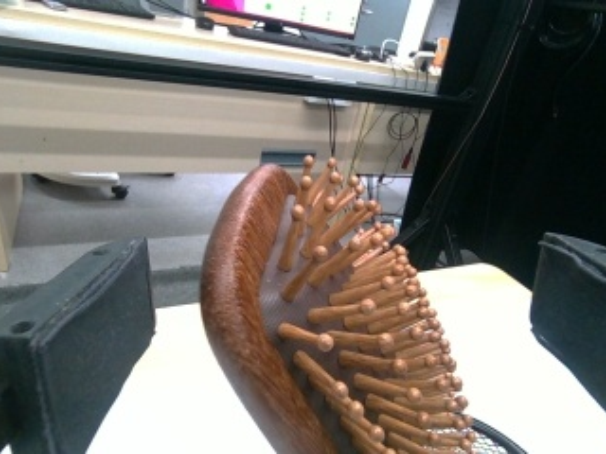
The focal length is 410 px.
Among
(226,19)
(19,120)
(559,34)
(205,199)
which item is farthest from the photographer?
(205,199)

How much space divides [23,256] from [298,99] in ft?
3.38

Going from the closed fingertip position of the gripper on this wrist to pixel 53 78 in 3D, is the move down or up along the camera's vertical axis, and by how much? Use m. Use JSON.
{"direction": "up", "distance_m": 0.392}

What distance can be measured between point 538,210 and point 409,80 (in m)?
0.63

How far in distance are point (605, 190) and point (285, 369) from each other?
1.39 metres

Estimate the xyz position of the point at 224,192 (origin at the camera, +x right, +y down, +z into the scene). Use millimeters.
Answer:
(-383, -171, 2000)

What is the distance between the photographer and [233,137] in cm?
134.9

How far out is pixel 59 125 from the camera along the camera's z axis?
1.12 meters

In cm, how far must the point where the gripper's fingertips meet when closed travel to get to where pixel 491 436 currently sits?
13.6

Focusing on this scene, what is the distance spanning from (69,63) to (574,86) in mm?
1325

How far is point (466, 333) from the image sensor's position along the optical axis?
40.4 centimetres

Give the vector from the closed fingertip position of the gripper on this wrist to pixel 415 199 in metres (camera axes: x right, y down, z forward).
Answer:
(0.387, -0.104, 1.336)

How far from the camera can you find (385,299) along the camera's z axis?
0.276 feet

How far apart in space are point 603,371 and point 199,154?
4.425 ft

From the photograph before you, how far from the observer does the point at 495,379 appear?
356mm

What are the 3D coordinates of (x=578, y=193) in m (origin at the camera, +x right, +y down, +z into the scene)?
(0.823, -0.099, 1.224)

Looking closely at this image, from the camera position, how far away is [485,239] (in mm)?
1494

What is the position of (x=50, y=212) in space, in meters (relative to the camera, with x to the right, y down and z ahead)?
(-0.969, -0.054, 1.558)

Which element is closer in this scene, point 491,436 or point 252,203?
point 252,203

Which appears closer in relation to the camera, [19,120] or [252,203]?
[252,203]

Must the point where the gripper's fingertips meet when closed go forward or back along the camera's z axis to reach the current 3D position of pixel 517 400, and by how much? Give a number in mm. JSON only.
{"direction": "forward", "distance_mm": 226}

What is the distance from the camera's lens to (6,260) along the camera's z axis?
1.22m

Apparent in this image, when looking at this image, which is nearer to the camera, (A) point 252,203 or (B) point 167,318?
(A) point 252,203

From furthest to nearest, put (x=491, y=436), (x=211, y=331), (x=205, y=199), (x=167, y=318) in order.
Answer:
(x=205, y=199) → (x=167, y=318) → (x=491, y=436) → (x=211, y=331)

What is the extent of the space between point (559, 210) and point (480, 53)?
0.54m

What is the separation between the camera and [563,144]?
1252 millimetres

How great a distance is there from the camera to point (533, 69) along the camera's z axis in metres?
1.23
